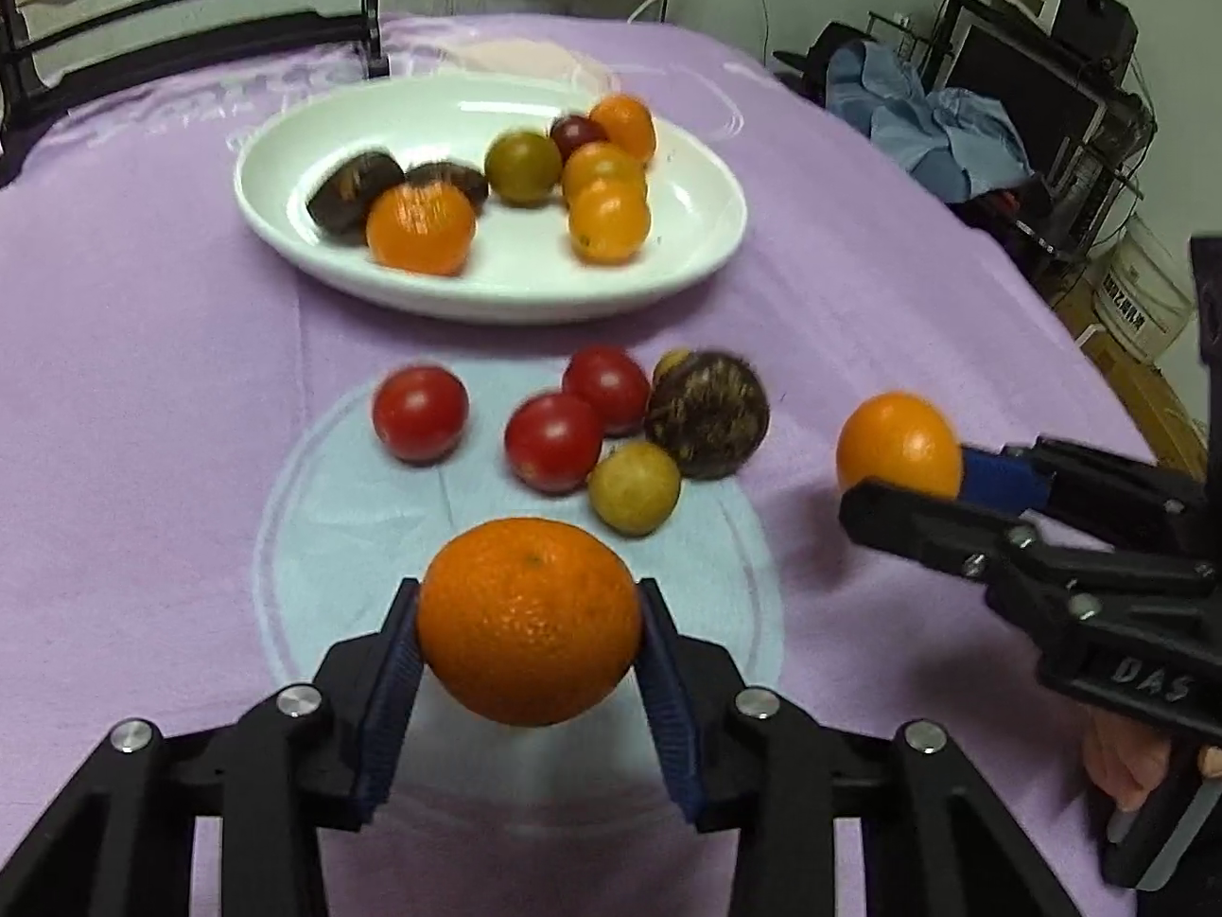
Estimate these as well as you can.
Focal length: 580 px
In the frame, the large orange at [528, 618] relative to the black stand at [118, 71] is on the right.
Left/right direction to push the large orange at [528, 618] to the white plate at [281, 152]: left.
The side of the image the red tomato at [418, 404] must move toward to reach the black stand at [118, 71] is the left.
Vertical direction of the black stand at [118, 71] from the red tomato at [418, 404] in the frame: up
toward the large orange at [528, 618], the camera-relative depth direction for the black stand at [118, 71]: closer
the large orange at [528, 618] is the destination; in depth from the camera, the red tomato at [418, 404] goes closer
